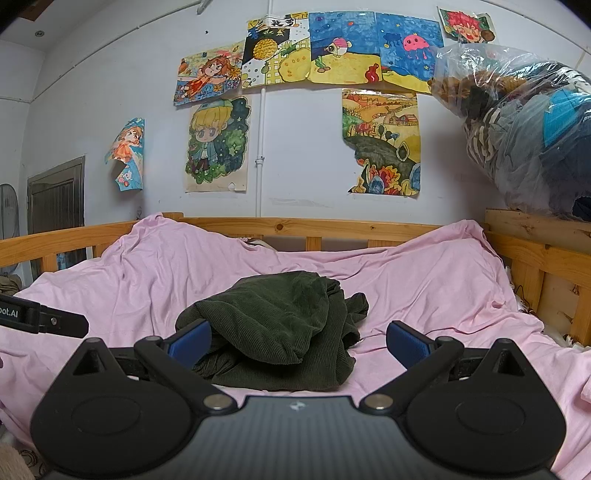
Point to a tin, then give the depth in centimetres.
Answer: I'd need a view that shows the tin, and this one doesn't.
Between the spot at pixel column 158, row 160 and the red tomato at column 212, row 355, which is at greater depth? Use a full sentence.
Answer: I can't find the red tomato in this picture.
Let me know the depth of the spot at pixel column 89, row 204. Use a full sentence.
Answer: From the look of it, the spot at pixel column 89, row 204 is 112.6 cm from the camera.
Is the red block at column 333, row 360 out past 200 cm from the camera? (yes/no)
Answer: The camera can't see the red block from here.
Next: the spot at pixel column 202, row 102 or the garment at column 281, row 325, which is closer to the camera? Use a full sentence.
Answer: Weighing the spot at pixel column 202, row 102 against the garment at column 281, row 325 for camera distance, the nearer is the garment at column 281, row 325.
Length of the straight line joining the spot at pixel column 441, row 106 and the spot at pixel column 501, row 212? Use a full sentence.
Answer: The distance from the spot at pixel column 441, row 106 to the spot at pixel column 501, row 212 is 41.5 cm.
